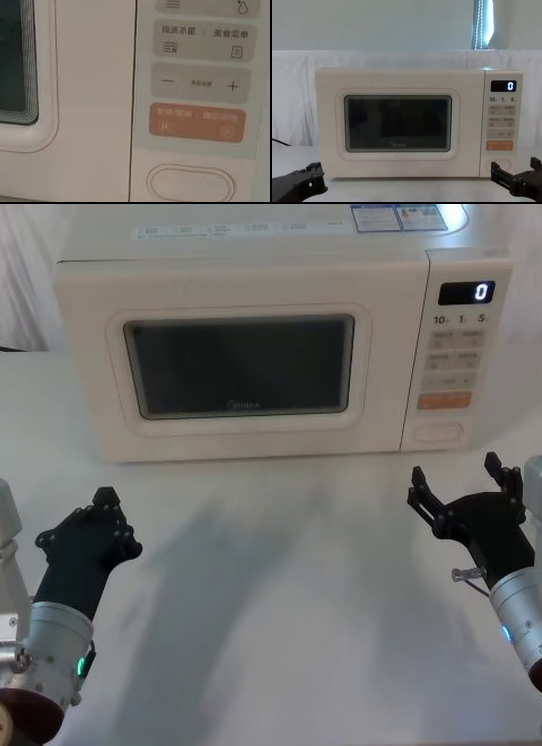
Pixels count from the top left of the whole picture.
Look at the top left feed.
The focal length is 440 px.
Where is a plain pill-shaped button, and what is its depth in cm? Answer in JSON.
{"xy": [192, 185], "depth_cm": 28.9}
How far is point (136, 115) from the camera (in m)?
0.277
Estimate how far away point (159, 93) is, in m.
0.269
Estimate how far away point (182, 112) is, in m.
0.272
